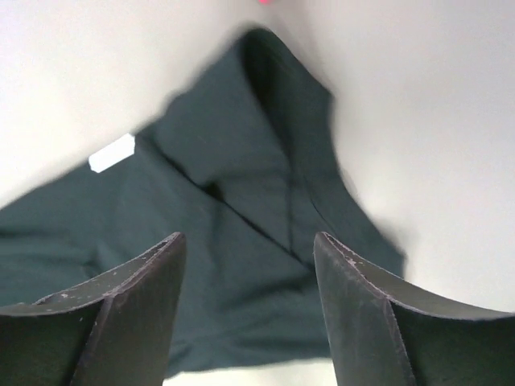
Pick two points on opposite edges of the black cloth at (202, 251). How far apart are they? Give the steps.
Real size ≈ 22.1 cm
Endpoints: (132, 155), (282, 360)
Size in pixels = √((282 − 132)² + (360 − 155)²) = 254 px
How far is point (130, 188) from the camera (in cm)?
28.0
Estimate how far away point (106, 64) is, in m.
0.271
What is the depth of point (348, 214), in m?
0.233
